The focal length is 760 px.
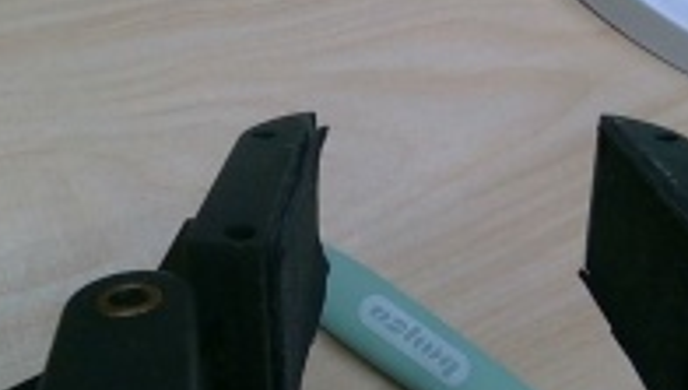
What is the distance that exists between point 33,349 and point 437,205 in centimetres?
8.6

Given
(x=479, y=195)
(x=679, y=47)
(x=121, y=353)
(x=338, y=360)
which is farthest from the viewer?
(x=679, y=47)

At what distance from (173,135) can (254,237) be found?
0.095 metres

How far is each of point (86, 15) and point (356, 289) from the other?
0.090 metres

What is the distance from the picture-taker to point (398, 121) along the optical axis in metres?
0.179

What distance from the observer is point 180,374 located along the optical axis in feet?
0.213

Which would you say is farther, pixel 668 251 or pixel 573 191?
pixel 573 191

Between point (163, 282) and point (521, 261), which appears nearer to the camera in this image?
point (163, 282)

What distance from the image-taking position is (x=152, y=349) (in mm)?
68

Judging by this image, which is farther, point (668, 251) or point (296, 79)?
point (296, 79)

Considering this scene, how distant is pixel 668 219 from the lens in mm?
84

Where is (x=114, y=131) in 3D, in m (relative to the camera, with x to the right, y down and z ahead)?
(-0.048, -0.014, 0.166)

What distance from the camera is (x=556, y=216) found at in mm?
174

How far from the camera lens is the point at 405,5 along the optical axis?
7.76 inches

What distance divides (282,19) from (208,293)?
0.121 metres

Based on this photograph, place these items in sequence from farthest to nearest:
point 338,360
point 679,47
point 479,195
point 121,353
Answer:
point 679,47
point 479,195
point 338,360
point 121,353

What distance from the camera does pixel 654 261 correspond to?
89 millimetres

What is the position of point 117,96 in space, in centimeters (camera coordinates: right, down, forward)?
(-4.9, -2.2, 17.0)

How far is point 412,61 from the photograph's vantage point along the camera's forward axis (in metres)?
0.189

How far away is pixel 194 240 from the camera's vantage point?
0.078 m

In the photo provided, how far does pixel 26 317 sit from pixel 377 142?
8.1 centimetres

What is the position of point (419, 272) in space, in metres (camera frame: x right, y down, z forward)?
(0.016, 0.016, 0.161)

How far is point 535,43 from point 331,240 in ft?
0.268
